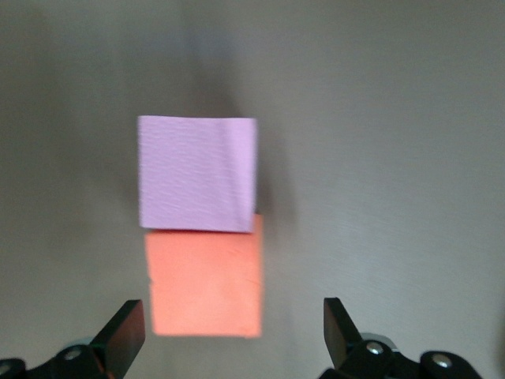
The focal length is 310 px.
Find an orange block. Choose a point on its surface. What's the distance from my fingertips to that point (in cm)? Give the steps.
Where the fingertips would meet: pixel (234, 302), depth ≈ 16.4 cm
Orange block: pixel (206, 274), depth ≈ 17.0 cm
Forward = object depth − fingertip depth = 17.0 − 16.4 = 0.6 cm
Right of the fingertips ≈ -1.6 cm
Down from the fingertips ≈ -1.3 cm
Distance = √(forward² + right² + down²) = √(0.6² + (-1.6)² + (-1.3)²) = 2.1 cm
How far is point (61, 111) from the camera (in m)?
0.220
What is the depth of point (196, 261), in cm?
16.9
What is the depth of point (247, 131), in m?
0.155
